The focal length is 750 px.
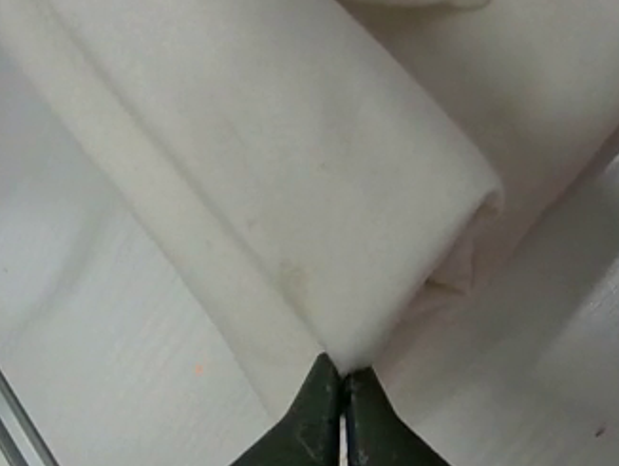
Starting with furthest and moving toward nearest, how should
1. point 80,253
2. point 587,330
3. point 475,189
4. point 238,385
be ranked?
point 80,253
point 238,385
point 587,330
point 475,189

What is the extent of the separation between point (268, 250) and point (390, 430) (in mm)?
50

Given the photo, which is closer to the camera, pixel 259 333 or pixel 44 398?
pixel 259 333

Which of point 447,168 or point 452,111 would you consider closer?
point 447,168

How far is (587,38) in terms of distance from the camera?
0.456 ft

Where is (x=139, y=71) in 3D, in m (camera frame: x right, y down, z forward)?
(-0.035, -0.034, 0.159)

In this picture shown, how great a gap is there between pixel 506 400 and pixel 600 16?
8.1 cm

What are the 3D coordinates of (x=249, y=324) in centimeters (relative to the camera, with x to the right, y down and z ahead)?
(-1.2, 1.9, 15.5)

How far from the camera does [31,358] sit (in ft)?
0.904

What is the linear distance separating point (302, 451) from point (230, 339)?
0.068 metres

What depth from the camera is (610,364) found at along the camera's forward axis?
0.146m

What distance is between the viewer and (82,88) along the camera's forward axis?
18.2 centimetres

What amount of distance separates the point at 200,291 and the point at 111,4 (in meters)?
0.064

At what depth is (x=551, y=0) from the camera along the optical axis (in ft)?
0.468

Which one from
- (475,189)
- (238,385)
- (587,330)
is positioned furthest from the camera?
(238,385)

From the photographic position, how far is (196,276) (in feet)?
0.541

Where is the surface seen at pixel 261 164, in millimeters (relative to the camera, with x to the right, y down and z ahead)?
(-9, -13, 143)

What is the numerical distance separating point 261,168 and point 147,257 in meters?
0.099

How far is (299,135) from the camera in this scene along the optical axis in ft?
0.453

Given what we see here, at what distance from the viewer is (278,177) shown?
0.464 feet

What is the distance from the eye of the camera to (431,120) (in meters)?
0.129

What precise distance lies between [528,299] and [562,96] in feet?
0.140

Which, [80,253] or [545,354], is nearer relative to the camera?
[545,354]
